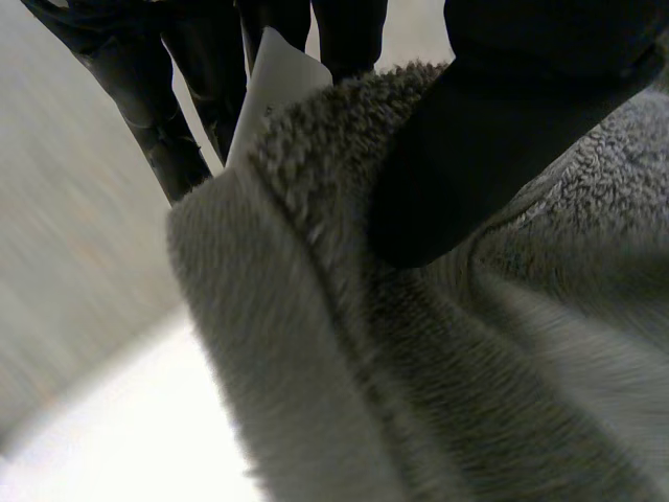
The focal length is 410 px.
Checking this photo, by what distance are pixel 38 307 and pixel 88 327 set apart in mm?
68

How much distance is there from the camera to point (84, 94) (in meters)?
0.528

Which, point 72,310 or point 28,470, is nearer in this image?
point 28,470

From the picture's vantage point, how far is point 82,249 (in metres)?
0.566

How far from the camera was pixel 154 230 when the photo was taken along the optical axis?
1.975 ft

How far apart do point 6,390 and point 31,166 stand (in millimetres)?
313

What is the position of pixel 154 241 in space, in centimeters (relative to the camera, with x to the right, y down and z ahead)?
(-26.8, -2.0, 60.5)

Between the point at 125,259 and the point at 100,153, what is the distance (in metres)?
0.152

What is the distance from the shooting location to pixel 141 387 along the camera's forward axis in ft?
1.682

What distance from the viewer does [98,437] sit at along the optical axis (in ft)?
1.541

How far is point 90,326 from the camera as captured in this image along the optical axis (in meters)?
0.593

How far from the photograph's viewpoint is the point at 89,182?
1.813ft

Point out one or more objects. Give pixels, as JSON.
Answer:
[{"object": "small white label", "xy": [274, 78]}]

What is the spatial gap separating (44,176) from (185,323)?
0.267 m

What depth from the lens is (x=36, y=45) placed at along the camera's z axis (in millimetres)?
497

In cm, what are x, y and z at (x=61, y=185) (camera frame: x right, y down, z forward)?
(-36.4, -9.1, 54.0)

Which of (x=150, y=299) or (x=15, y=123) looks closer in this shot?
(x=15, y=123)
